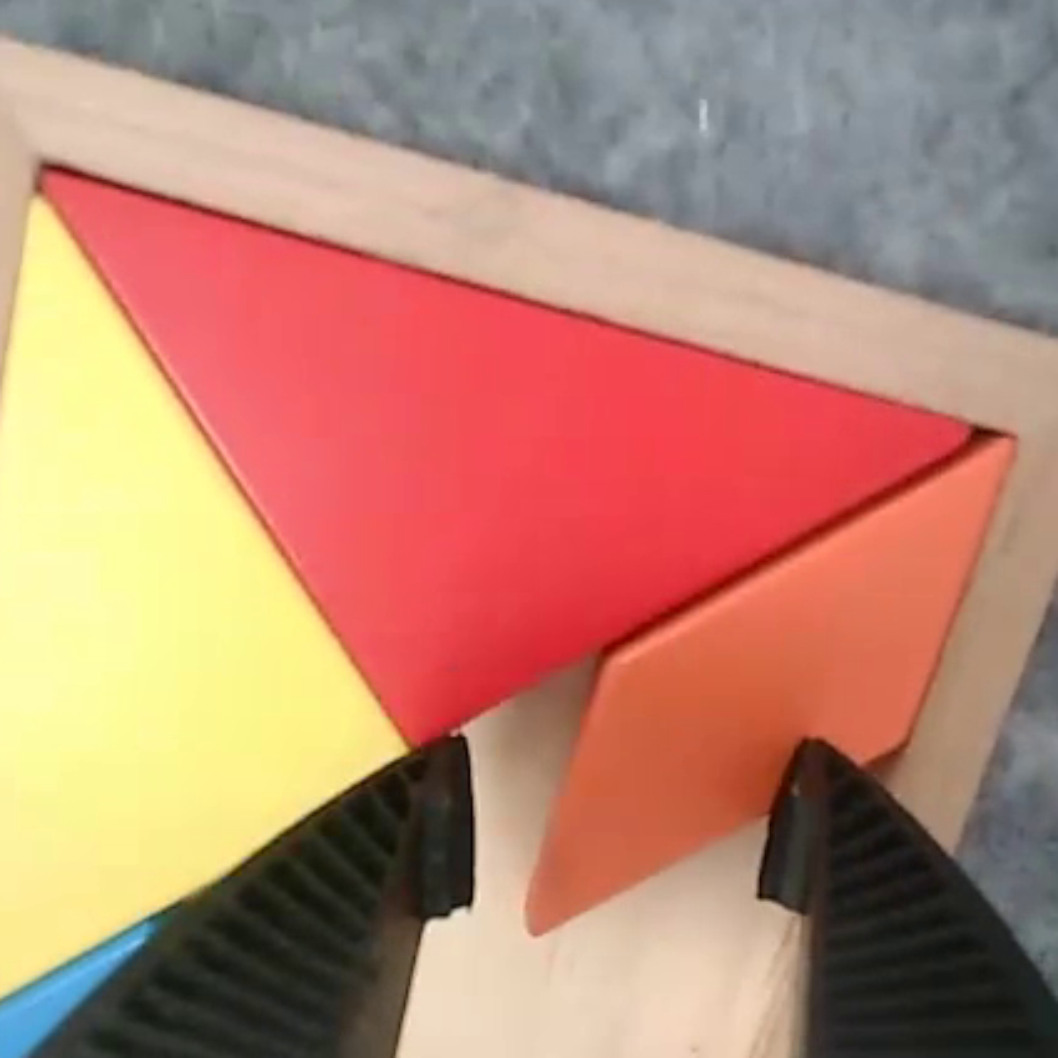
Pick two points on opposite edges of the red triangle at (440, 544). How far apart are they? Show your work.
Real size ≈ 4.5 cm
Opposite edges: (393, 715), (509, 297)
Size in the image = √((509 − 393)² + (715 − 297)²) = 434 px
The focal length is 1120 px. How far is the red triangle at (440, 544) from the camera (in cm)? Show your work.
Depth = focal length × real size ÷ size in the image = 1120 × 4.5 ÷ 434 = 11.6 cm
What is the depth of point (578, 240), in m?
0.111
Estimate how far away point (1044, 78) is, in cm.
11.7
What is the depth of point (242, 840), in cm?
12.5
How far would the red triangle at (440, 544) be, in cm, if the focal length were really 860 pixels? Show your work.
Depth = focal length × real size ÷ size in the image = 860 × 4.5 ÷ 434 = 8.9 cm
